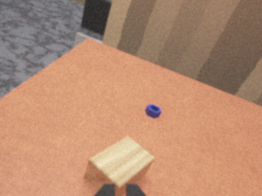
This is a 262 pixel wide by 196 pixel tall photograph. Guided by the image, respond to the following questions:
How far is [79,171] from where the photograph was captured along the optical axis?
0.199 meters

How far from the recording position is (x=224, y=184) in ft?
0.820

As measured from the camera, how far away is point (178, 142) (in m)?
0.290

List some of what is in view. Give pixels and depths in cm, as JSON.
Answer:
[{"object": "block", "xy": [118, 165], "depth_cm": 18.5}, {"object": "nut", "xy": [151, 112], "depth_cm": 31.5}]

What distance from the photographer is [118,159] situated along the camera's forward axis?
19.2cm

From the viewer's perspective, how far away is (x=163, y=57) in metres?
0.676

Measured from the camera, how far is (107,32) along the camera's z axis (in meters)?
0.675

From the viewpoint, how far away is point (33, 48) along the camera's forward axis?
244.0 centimetres

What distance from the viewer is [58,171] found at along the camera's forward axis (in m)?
0.193
